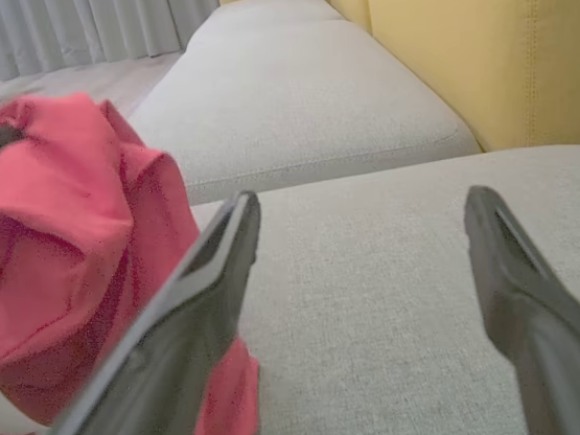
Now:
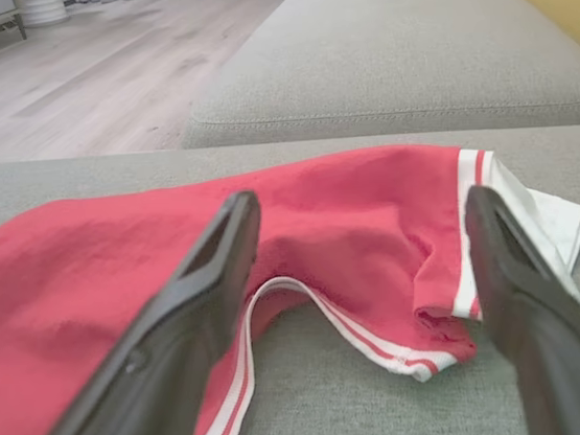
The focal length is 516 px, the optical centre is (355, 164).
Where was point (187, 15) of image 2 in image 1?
[74, 90]
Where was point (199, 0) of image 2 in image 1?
[85, 73]
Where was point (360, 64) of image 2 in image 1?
[237, 129]
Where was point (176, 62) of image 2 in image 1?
hidden
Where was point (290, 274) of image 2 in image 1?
hidden
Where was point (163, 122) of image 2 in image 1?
hidden
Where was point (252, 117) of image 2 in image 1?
hidden
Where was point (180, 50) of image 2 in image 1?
hidden
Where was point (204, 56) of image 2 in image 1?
hidden
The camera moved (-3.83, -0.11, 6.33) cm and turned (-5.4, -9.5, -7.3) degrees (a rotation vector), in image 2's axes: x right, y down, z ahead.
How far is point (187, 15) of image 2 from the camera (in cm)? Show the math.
Match in image 1: (74, 90)
Lens distortion: small
Corrected for the turn = (74, 90) rotated by (5.4, 9.5, 7.3) degrees = (186, 18)
Parallax in y = 18 − 15 = 3 px, too small to triangulate
Depth ≈ 295.3 cm
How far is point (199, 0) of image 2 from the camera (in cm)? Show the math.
Match in image 1: (85, 73)
Lens distortion: small
Corrected for the turn = (85, 73) rotated by (5.4, 9.5, 7.3) degrees = (197, 3)
Parallax in y = 3 − 0 = 3 px, too small to triangulate
Depth ≈ 338.1 cm
